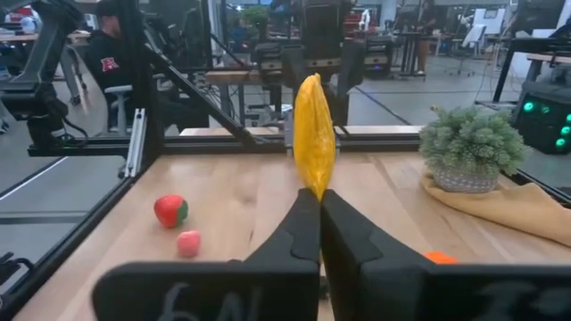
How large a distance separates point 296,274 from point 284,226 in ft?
0.13

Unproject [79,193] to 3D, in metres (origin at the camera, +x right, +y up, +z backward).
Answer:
(-1.512, -0.269, -2.110)

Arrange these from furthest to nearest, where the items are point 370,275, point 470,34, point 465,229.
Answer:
point 470,34 → point 465,229 → point 370,275

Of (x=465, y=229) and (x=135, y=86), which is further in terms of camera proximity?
(x=135, y=86)

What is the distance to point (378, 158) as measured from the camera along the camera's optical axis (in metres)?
0.64

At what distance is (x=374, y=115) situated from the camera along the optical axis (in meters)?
3.68

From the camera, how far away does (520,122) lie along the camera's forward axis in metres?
2.97

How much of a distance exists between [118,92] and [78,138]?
57.78 inches

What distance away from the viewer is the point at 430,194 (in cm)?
49.7

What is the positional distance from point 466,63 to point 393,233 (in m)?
5.59

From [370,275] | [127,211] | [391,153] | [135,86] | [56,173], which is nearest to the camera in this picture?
[370,275]

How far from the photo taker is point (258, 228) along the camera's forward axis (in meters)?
0.42

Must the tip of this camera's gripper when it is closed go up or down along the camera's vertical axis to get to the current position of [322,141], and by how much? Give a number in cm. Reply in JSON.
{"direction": "up", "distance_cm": 2.5}

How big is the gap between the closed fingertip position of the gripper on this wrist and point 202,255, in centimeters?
30.3

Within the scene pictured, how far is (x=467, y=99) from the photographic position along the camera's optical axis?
4074mm

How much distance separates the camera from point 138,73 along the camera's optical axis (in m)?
0.58

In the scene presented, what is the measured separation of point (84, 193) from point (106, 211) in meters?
2.06

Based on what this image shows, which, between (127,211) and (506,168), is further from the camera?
(127,211)

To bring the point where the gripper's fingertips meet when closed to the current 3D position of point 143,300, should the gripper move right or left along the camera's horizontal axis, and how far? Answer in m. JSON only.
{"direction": "left", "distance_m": 0.028}

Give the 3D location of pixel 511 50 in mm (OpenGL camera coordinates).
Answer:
(2643, 1248, -3322)

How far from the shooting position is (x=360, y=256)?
6.1cm

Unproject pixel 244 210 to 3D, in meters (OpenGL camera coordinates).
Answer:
(-0.063, -0.085, -0.459)

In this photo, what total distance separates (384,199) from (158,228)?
361 mm

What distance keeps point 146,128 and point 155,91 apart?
84 mm

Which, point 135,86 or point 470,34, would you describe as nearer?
point 135,86

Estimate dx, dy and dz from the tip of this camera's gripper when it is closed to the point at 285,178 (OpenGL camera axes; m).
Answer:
(-0.010, -0.022, -0.447)

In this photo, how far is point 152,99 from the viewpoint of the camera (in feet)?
1.99
